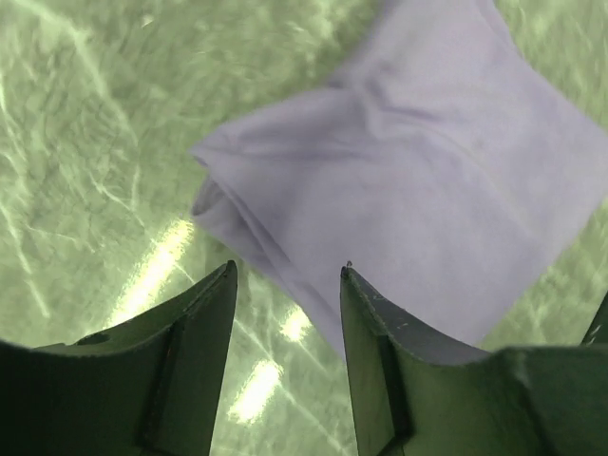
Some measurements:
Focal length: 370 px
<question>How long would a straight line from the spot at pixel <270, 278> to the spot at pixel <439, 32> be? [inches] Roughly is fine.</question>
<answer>approx. 8 in</answer>
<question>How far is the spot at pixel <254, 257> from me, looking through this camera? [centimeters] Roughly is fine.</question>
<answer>approx. 25 cm</answer>
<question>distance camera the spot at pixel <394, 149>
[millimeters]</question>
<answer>approx. 249 mm</answer>
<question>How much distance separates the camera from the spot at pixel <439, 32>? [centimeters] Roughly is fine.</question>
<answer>approx. 25 cm</answer>
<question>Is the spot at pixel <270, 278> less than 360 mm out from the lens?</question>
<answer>yes</answer>
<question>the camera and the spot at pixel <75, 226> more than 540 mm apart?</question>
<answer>no</answer>
